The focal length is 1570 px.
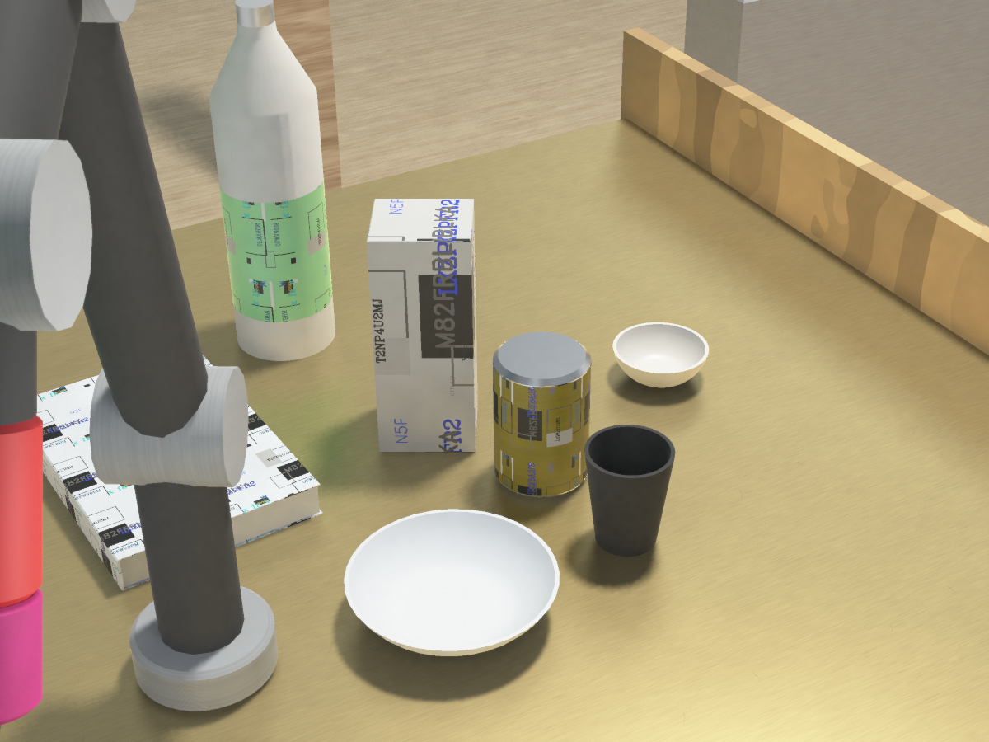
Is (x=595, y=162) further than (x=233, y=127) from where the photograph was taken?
Yes

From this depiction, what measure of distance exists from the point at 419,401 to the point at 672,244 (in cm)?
41.9

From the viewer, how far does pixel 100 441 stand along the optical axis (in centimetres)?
91.9

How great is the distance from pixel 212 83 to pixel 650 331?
2417mm

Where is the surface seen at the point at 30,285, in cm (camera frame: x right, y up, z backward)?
(-16.7, 3.1, -56.5)

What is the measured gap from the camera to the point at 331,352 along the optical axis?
138.7 centimetres

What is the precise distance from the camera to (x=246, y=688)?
3.362 feet

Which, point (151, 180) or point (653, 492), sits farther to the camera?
point (653, 492)

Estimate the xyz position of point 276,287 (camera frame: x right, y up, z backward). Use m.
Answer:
(-0.186, 0.071, -1.335)

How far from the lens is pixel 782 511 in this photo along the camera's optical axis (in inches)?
46.94

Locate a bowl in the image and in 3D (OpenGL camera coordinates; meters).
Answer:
(660, 353), at (0.145, 0.015, -1.368)

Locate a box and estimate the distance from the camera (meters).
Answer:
(424, 323), 1.194 meters

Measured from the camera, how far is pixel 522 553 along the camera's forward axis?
3.679ft

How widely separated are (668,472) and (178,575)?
0.353 meters

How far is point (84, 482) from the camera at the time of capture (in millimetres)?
1184

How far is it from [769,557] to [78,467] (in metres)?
0.527

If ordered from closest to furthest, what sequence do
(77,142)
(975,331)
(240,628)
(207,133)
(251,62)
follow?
(77,142)
(240,628)
(251,62)
(975,331)
(207,133)

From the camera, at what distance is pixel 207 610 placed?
3.281ft

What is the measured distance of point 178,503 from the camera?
3.119 ft
